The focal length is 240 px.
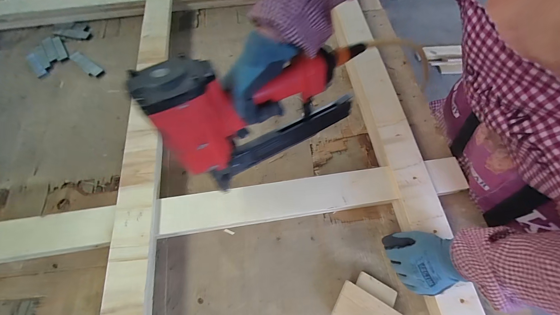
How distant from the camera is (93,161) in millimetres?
566

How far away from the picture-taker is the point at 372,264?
0.472 m

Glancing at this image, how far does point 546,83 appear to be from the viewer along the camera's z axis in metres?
0.191

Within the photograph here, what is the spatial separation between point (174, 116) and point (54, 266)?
0.479m

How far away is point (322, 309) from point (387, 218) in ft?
0.735

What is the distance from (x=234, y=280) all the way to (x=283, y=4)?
0.461 m

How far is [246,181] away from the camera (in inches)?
21.27

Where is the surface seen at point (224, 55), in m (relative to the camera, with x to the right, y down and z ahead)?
(-0.160, -0.294, 0.692)

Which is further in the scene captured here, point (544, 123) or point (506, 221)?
point (506, 221)

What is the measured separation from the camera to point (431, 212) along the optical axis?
0.453m

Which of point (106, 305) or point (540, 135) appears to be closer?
point (540, 135)

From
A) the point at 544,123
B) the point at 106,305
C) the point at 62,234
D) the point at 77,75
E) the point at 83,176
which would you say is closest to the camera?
the point at 544,123

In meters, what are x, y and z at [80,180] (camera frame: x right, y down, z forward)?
(-0.464, 0.053, 0.554)

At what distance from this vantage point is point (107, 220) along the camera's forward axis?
0.462 m

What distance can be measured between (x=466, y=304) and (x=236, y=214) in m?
0.423

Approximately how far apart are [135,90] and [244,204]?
29.1 cm

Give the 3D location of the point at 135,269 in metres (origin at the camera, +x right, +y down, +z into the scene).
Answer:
(-0.253, 0.196, 0.418)

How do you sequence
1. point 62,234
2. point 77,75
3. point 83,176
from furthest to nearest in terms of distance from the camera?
1. point 77,75
2. point 83,176
3. point 62,234

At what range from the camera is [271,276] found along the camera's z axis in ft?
1.522

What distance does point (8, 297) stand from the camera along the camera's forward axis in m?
0.457

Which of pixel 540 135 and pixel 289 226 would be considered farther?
pixel 289 226

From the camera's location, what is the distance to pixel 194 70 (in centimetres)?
26.5

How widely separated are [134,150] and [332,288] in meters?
0.489
